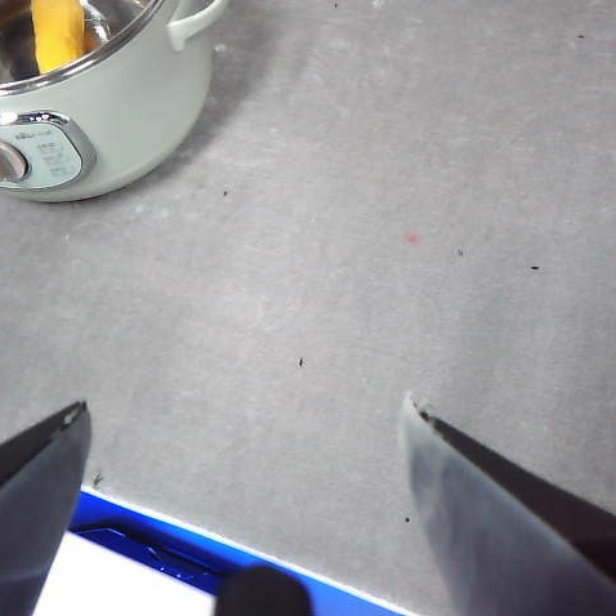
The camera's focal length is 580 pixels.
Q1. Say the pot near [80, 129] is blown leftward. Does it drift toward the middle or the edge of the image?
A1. the edge

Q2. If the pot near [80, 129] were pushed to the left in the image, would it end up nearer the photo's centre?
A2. no

